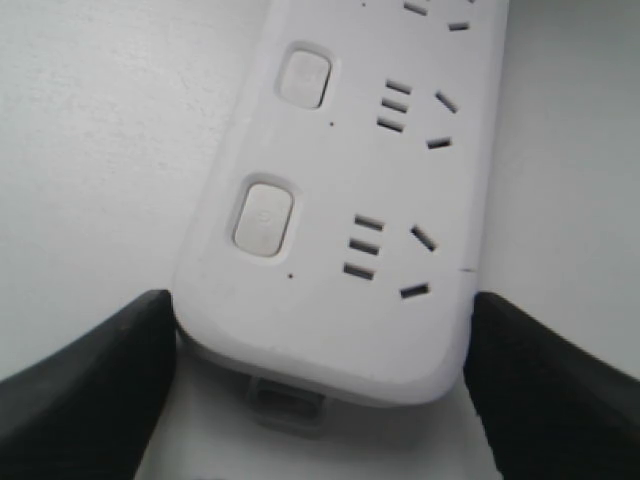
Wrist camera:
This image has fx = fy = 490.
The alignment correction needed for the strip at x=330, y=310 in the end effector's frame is 1 millimetre right and 19 millimetres up.
